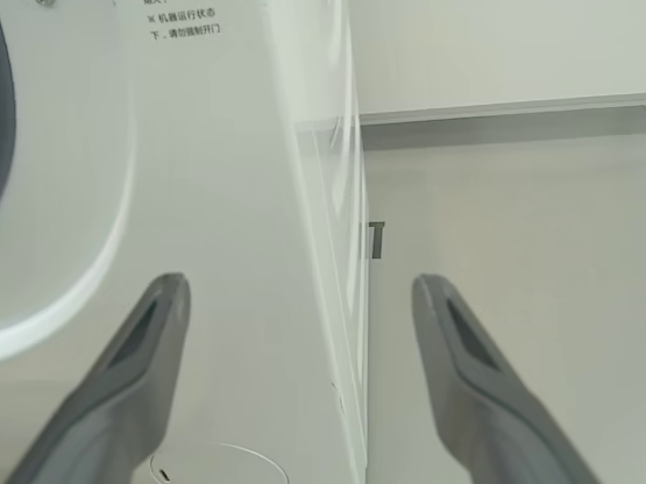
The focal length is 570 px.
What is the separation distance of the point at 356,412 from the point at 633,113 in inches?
29.34

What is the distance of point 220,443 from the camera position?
38.6 centimetres

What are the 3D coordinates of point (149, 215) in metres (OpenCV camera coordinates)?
(-0.082, -0.013, 0.264)

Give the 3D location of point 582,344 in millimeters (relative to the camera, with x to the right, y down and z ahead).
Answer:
(253, 101, 585)

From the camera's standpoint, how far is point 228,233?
0.269 metres

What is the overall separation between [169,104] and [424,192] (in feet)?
2.031

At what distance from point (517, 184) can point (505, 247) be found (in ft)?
0.450

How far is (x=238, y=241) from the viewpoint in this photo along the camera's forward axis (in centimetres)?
27.2

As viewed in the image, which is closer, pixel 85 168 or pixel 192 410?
pixel 85 168

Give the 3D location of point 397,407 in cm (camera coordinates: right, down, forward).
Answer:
(6.8, 15.4, 54.5)

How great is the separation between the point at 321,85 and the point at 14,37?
157mm

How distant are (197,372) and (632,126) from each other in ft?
2.652

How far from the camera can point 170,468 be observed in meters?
0.410

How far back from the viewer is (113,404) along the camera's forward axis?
73 mm

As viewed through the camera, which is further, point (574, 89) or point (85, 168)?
point (574, 89)

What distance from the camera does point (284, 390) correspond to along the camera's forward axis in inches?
13.56

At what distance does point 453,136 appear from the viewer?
3.015 ft

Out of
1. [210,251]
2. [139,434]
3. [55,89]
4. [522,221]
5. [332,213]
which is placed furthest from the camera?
[522,221]

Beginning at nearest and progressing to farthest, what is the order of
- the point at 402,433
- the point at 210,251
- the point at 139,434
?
the point at 139,434, the point at 210,251, the point at 402,433

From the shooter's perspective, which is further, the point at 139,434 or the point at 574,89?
the point at 574,89

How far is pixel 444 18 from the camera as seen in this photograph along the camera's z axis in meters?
0.764

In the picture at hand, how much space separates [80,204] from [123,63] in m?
0.087

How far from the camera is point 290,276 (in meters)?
0.285
